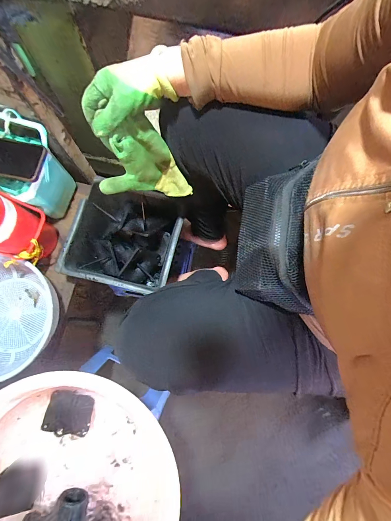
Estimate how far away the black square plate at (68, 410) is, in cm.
53.6
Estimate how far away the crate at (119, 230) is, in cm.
63.8
